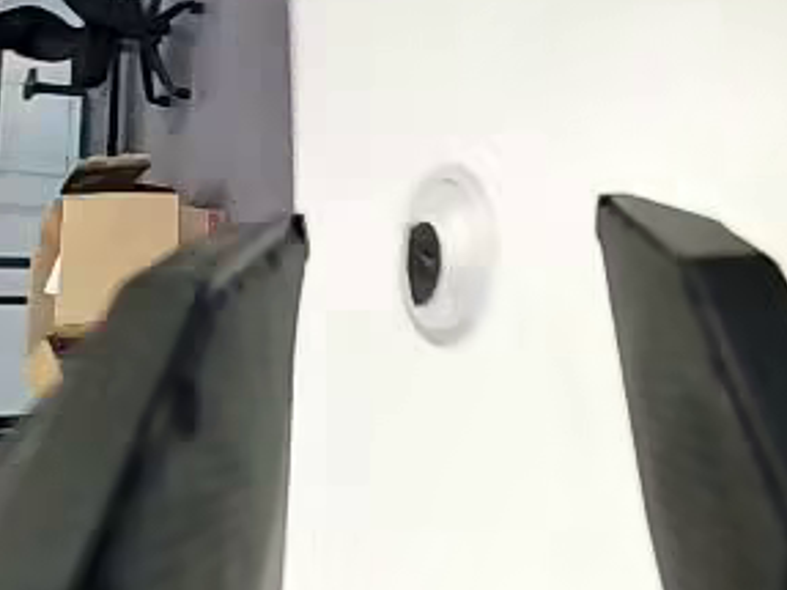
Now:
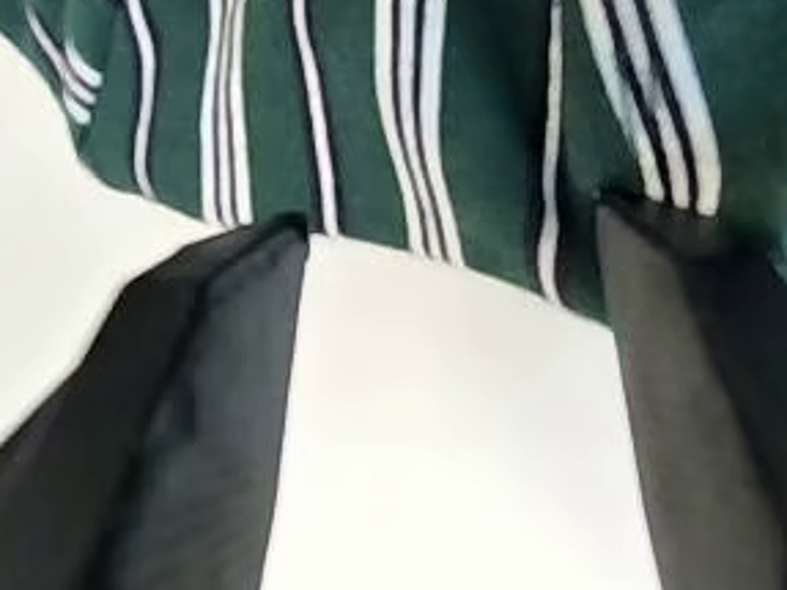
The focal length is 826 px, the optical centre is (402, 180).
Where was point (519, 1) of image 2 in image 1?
out of view
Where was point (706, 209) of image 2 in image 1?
out of view
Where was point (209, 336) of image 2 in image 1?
on the gripper
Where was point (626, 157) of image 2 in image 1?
out of view
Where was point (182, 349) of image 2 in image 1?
on the gripper
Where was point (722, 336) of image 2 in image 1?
on the gripper
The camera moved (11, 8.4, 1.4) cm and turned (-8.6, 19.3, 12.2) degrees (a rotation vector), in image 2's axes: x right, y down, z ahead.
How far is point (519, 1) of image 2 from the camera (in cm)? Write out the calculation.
Same point in image 1: out of view, so can't triangulate
Depth by eye: about 10.5 cm
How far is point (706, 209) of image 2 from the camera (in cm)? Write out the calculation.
Same point in image 1: out of view, so can't triangulate
Depth by eye: about 8.8 cm
